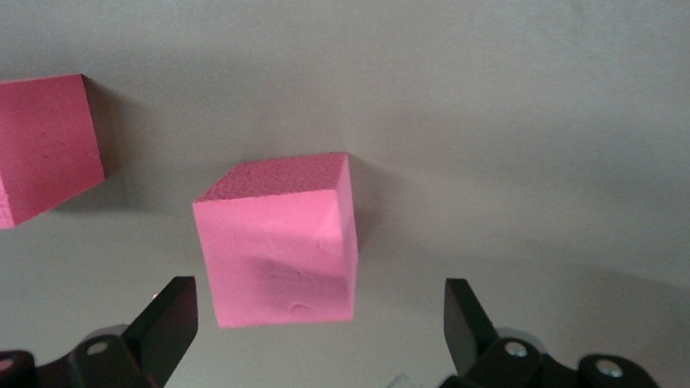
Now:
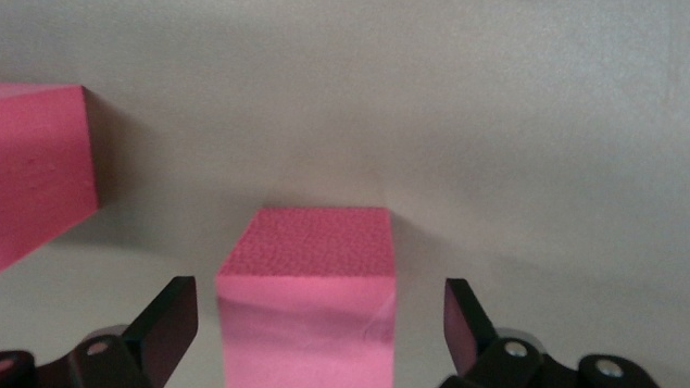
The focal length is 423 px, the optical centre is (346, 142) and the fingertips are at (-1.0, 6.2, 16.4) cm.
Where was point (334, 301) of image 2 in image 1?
[289, 214]
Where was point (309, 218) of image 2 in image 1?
[277, 164]
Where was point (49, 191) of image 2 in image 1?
[61, 160]
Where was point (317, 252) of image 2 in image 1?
[278, 182]
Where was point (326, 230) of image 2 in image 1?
[289, 169]
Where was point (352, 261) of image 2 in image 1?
[304, 183]
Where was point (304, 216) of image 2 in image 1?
[274, 163]
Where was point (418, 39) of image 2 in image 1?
[353, 1]
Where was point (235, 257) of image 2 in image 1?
[211, 191]
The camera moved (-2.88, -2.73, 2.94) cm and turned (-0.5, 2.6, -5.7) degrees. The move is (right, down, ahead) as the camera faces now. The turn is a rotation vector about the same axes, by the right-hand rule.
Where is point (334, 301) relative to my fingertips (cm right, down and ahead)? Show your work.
Match in image 1: (289, 214)
Lens distortion: small
Corrected for the turn = (289, 214) rotated by (0.5, -2.6, 5.7) degrees = (263, 204)
Parallax in y = 204 − 301 = -97 px
Pixels from centre = 204 − 142 = 62 px
Depth = (focal length × move down − pixels from centre × move ahead) / parallax = (423 × (-2.73) − 62 × 2.94) / (-97) = (-1154.79 − 182.28) / (-97) = -1337.07 / (-97) = 13.8 cm
Right of the camera = (x − centre x) × depth / focal length = (334 − 346) × 13.8 / 423 = -0.4 cm
Down from the camera = (y − centre y) × depth / focal length = (301 − 142) × 13.8 / 423 = 5.2 cm
From the fingertips = (right, down, depth) − fingertips = (-0.4, 5.2, 13.8) − (-1.0, 6.2, 16.4) = (0.6, -1.0, -2.6) cm
Between the fingers? maybe
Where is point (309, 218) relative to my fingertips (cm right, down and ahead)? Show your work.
Match in image 1: (277, 164)
Lens distortion: small
Corrected for the turn = (277, 164) rotated by (0.5, -2.6, 5.7) degrees = (256, 153)
Parallax in y = 153 − 218 = -65 px
Pixels from centre = 153 − 142 = 11 px
Depth = (focal length × move down − pixels from centre × move ahead) / parallax = (423 × (-2.73) − 11 × 2.94) / (-65) = (-1154.79 − 32.34) / (-65) = -1187.13 / (-65) = 18.3 cm
Right of the camera = (x − centre x) × depth / focal length = (309 − 346) × 18.3 / 423 = -1.6 cm
Down from the camera = (y − centre y) × depth / focal length = (218 − 142) × 18.3 / 423 = 3.3 cm
From the fingertips = (right, down, depth) − fingertips = (-1.6, 3.3, 18.3) − (-1.0, 6.2, 16.4) = (-0.6, -2.9, 1.9) cm
Between the fingers? no
